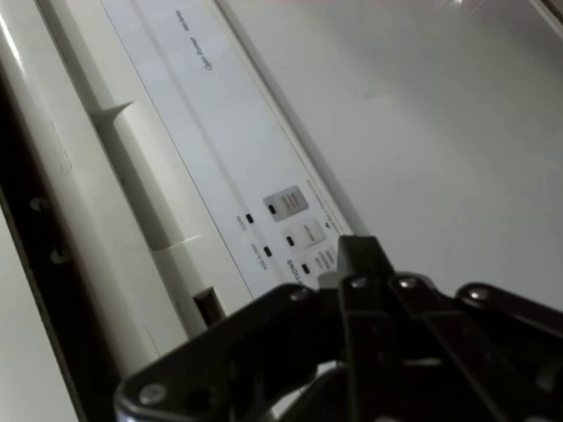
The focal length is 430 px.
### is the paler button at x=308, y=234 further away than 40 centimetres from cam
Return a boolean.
false

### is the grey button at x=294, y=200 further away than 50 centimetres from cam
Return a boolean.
false

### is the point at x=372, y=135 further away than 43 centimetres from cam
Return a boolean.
false

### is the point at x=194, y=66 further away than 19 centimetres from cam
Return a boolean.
true

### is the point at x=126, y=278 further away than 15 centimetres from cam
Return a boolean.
true

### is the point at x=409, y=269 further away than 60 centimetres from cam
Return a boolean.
false

